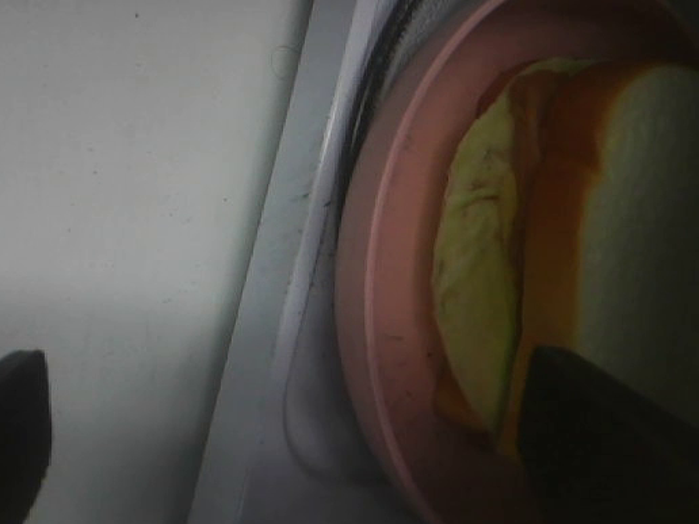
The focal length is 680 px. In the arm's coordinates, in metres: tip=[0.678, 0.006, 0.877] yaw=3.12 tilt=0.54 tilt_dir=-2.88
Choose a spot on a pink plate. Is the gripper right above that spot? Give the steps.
Pink plate: at (575, 11)
Spot straight below the gripper: (86, 242)
Offset right in the image ≈ 0.155 m
Offset up in the image ≈ 0.078 m
Image right, in the arm's axes = (cos(yaw), sin(yaw)) = (cos(3.12), sin(3.12)) = (-1.000, 0.022)
Image up, in the arm's axes = (-sin(yaw), cos(yaw)) = (-0.022, -1.000)
Move = offset right · image right + offset up · image up = 0.155 · (-1.000, 0.022) + 0.078 · (-0.022, -1.000) = (-0.157, -0.075) m
New position = tip + move = (0.678, 0.006) + (-0.157, -0.075) = (0.521, -0.069) m
Length of the move = √((-0.157)² + (-0.075)²) = 0.174 m
Lined up (within 0.02 m)? 0.174 ≥ 0.02, so no
